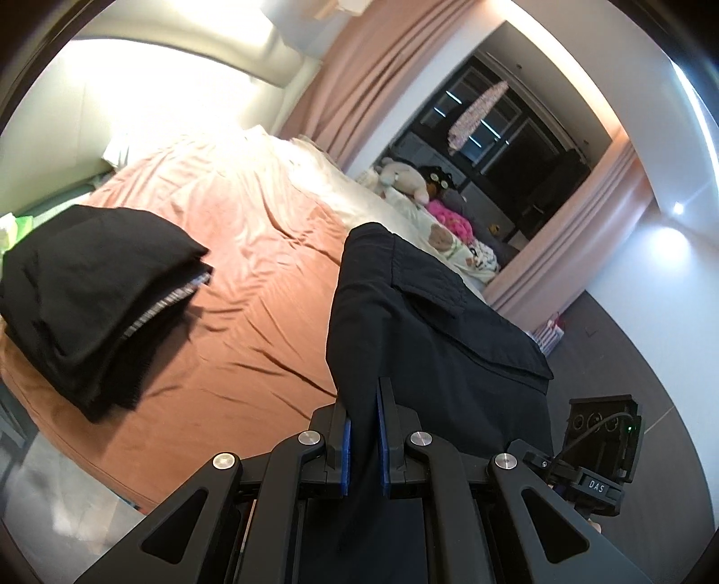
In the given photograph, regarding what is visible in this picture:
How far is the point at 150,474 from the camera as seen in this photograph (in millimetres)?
210

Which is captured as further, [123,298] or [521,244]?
[521,244]

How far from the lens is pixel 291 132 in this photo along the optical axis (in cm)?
143.8

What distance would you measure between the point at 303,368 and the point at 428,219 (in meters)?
1.46

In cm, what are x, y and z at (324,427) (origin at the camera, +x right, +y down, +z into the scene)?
(-1.2, 4.1, 9.1)

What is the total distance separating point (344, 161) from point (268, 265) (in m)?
1.18

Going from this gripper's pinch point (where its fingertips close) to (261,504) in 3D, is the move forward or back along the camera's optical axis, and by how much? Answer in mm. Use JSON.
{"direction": "back", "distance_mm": 79}

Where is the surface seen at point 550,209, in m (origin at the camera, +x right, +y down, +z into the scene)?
(1.484, -0.797, 1.674)

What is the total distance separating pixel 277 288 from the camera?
23.87 inches

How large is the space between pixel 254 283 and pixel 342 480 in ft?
1.83

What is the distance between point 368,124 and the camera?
132.8 cm

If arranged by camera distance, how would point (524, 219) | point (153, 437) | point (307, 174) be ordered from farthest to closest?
point (524, 219) → point (307, 174) → point (153, 437)

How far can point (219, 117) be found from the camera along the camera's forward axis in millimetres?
678

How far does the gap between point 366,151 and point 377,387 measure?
1719mm

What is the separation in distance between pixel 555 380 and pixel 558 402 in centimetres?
18.7

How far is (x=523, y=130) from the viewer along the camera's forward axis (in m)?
1.85

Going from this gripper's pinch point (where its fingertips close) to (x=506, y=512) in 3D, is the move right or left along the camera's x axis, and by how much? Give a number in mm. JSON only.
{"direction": "right", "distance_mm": 37}

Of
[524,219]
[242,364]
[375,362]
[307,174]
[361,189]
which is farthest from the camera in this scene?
[524,219]

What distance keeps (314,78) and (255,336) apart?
1620 millimetres

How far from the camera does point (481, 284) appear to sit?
6.072ft

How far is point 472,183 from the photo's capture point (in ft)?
7.27

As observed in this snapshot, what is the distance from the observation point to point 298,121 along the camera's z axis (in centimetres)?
139.3

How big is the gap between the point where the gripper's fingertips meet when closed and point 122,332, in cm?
24.4

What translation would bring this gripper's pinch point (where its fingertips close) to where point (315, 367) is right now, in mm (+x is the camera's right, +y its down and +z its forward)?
(-82, 69, 375)

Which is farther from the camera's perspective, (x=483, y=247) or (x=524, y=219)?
(x=524, y=219)

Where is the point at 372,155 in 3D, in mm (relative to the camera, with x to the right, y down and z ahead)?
(78, -967, 1516)

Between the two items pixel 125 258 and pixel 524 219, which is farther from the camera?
pixel 524 219
